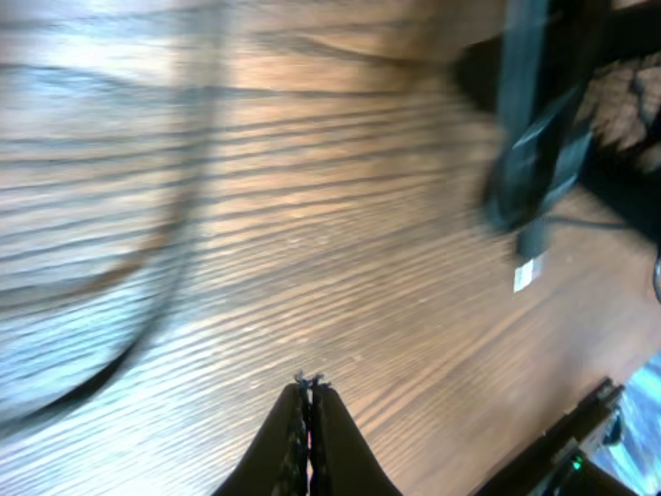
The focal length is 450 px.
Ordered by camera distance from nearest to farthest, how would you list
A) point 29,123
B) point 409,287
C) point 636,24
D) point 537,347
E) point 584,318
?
point 29,123 → point 636,24 → point 409,287 → point 537,347 → point 584,318

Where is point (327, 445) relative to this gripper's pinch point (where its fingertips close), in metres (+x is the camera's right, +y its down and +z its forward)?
(0.004, -0.004, -0.029)

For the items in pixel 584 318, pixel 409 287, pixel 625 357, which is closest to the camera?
pixel 409 287

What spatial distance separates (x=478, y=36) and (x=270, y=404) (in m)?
0.165

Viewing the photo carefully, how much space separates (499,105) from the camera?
0.483 feet

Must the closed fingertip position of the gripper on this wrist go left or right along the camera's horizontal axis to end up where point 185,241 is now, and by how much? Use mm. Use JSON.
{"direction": "left", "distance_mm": 38}

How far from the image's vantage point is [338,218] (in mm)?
163

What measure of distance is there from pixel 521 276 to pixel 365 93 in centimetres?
18.1

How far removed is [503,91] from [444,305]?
0.120 metres

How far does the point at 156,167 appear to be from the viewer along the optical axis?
0.377ft

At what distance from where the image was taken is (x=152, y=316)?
131 mm

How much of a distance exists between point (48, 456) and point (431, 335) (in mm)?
176

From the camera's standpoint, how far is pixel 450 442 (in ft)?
1.034

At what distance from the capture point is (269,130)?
0.131 metres

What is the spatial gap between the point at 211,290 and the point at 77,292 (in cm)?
3.9

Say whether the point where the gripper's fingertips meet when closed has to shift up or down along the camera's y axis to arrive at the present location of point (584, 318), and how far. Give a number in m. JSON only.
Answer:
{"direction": "down", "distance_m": 0.027}

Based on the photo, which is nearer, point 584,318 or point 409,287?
point 409,287

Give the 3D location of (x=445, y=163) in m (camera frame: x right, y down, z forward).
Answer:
(0.048, -0.035, 0.189)

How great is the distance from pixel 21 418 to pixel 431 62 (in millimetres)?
171

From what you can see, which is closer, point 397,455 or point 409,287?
point 409,287

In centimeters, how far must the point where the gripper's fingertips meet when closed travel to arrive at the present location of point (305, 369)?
9.2

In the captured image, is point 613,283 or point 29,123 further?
point 613,283

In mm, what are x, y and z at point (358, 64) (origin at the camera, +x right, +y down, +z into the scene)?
(9, -58, 142)

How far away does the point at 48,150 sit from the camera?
9.8 centimetres

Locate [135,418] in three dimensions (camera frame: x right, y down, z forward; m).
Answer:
(-0.063, 0.055, 0.142)

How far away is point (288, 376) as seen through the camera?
0.181 meters

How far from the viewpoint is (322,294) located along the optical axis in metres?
0.174
